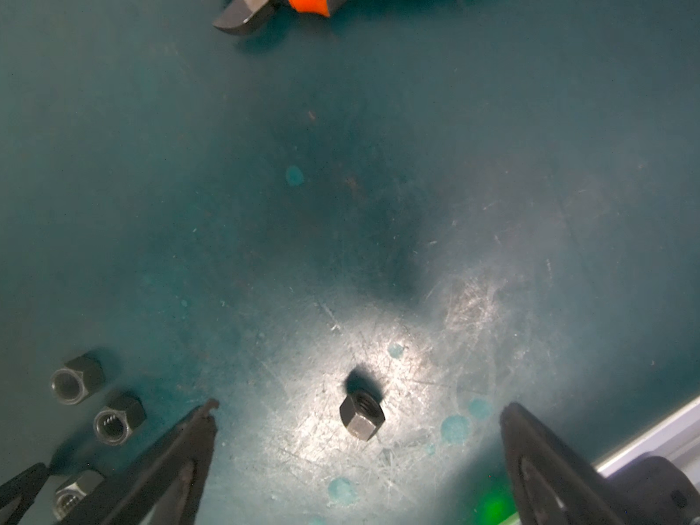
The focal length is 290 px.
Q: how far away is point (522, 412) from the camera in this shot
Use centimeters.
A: Approx. 9 centimeters.
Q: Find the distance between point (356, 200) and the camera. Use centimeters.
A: Approx. 15 centimeters.
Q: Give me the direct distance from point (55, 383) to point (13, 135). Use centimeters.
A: Approx. 13 centimeters.
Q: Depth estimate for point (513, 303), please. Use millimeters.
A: Approx. 153 millimeters.
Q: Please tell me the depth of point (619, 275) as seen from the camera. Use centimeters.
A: Approx. 15 centimeters.
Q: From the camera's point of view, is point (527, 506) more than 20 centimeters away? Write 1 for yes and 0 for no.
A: 0
